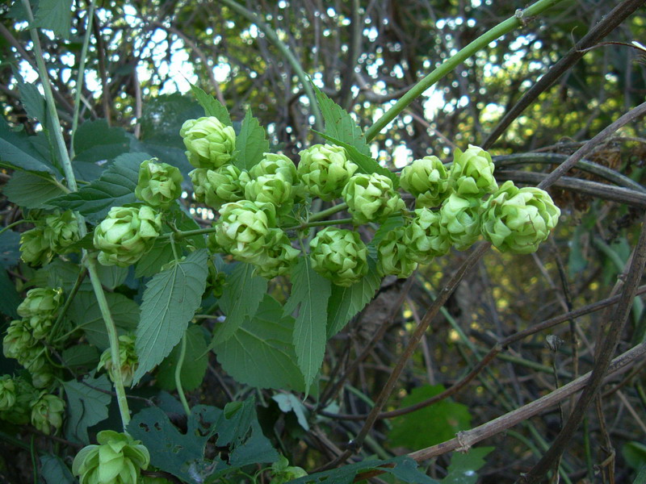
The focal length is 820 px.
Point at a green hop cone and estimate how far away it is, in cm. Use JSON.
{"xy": [518, 218], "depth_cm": 26.7}
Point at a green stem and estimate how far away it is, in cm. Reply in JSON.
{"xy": [179, 375], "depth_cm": 38.2}
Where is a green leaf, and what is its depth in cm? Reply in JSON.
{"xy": [309, 317], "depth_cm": 30.6}
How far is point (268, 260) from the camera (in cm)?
30.3
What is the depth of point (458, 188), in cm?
29.1
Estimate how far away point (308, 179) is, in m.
0.305
